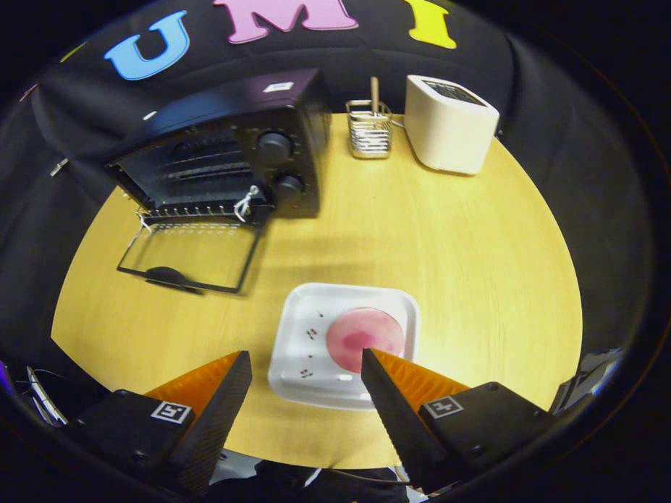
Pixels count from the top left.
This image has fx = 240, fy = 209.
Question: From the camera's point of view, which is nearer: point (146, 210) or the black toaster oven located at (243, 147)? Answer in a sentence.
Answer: In the depth comparison of point (146, 210) and the black toaster oven located at (243, 147), the closer one is the black toaster oven located at (243, 147).

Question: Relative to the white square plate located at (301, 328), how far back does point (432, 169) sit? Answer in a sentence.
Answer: In this image, point (432, 169) is behind the white square plate located at (301, 328) by roughly 122 mm.

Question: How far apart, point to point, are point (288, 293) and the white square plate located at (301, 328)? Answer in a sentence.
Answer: The direct distance between point (288, 293) and the white square plate located at (301, 328) works out to 54 mm.

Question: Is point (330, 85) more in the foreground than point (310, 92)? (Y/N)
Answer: N

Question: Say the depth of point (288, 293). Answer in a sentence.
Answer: The z-distance from the camera to point (288, 293) is 285 mm.

